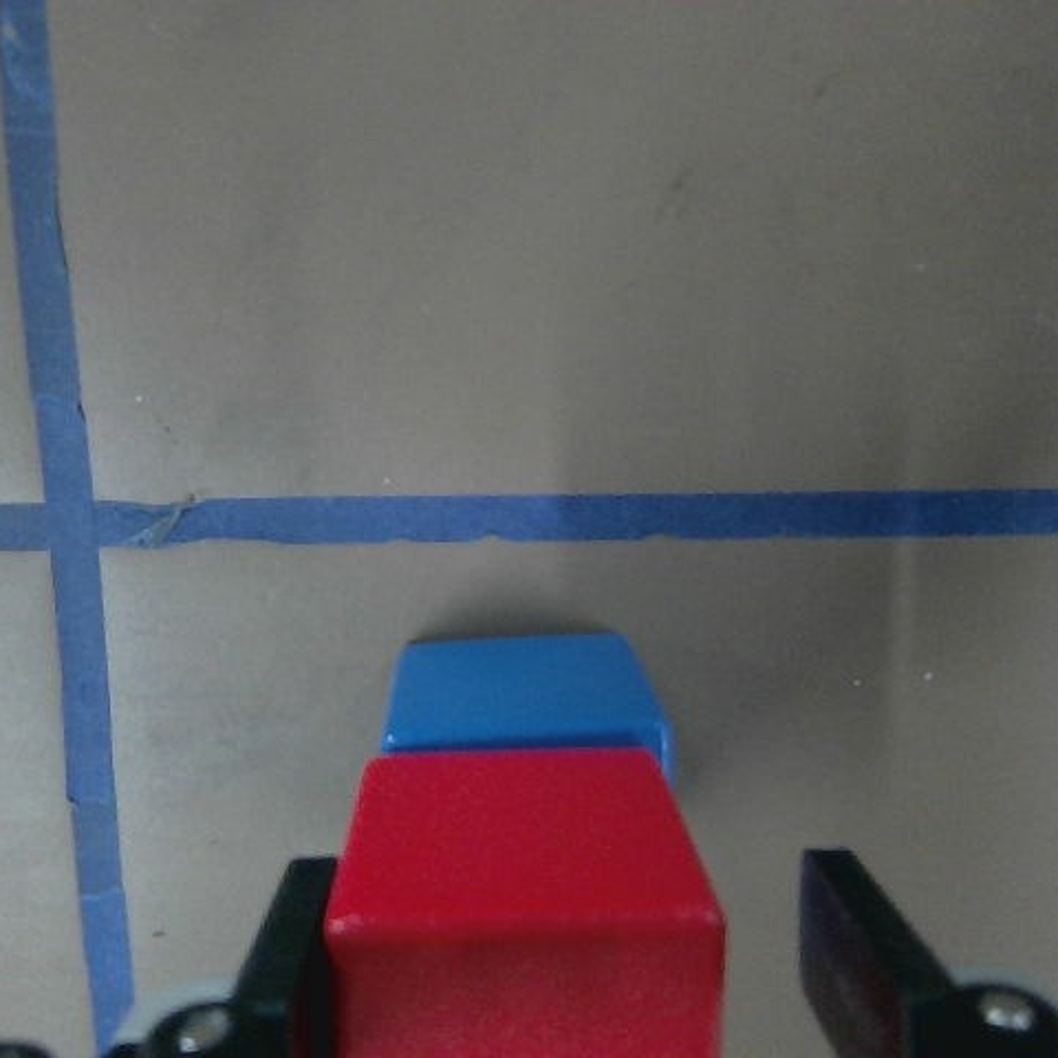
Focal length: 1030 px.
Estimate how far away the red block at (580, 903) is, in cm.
13.3
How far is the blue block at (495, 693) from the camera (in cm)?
20.1
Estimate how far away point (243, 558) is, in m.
0.214
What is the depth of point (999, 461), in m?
0.213
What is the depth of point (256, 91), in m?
0.195
